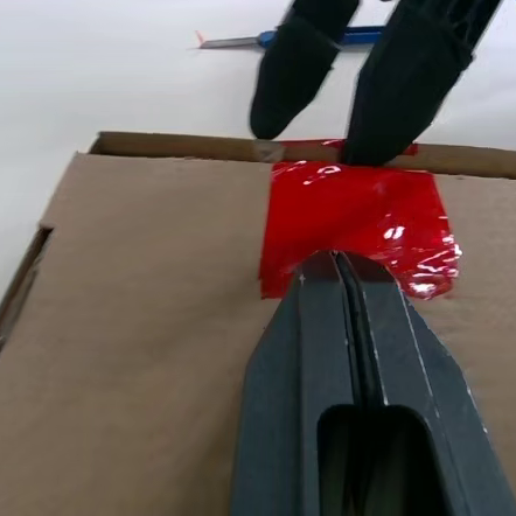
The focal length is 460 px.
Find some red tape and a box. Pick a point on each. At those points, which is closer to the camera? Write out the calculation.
Red tape: at (378, 213), depth ~ 11.7 cm
Box: at (96, 404), depth ~ 8.5 cm
Depths: 8.5 < 11.7
Answer: box
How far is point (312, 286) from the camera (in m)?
0.072
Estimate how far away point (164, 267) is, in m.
0.103
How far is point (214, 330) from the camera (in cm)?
9.4
